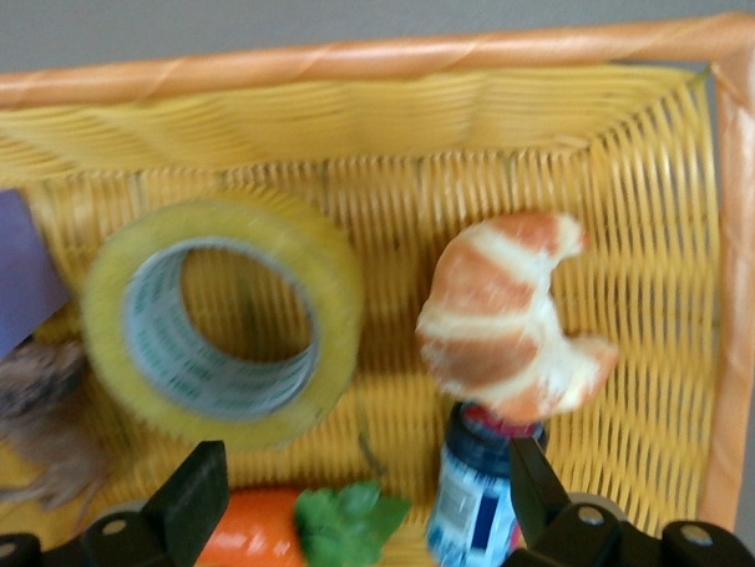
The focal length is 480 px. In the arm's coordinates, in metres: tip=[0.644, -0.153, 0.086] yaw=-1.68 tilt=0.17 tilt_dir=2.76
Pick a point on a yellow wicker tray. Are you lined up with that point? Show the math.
Yellow wicker tray: pixel (414, 140)
Where the gripper would land: (385, 342)
Gap right in the image ≈ 0.015 m
Gap up in the image ≈ 0.098 m
Image right, in the arm's axes = (cos(yaw), sin(yaw)) = (cos(-1.68), sin(-1.68)) = (-0.109, -0.994)
Image up, in the arm's axes = (-sin(yaw), cos(yaw)) = (0.994, -0.109)
Move = gap right · image right + gap up · image up = 0.015 · (-0.109, -0.994) + 0.098 · (0.994, -0.109) = (0.096, -0.026) m
Target = tip + move = (0.644, -0.153) + (0.096, -0.026) = (0.740, -0.179) m
Length of the move = √(0.096² + (-0.026)²) = 0.099 m
Lined up (within 0.02 m)? 0.099 ≥ 0.02, so no
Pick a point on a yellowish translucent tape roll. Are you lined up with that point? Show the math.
Yellowish translucent tape roll: pixel (201, 393)
Where the gripper would land: (385, 342)
Gap right in the image ≈ -0.082 m
Gap up in the image ≈ -0.012 m
Image right, in the arm's axes = (cos(yaw), sin(yaw)) = (cos(-1.68), sin(-1.68)) = (-0.109, -0.994)
Image up, in the arm's axes = (-sin(yaw), cos(yaw)) = (0.994, -0.109)
Move = gap right · image right + gap up · image up = -0.082 · (-0.109, -0.994) + (-0.012) · (0.994, -0.109) = (-0.003, 0.083) m
Target = tip + move = (0.644, -0.153) + (-0.003, 0.083) = (0.641, -0.070) m
Length of the move = √((-0.003)² + 0.083²) = 0.083 m
Lined up (within 0.02 m)? 0.083 ≥ 0.02, so no
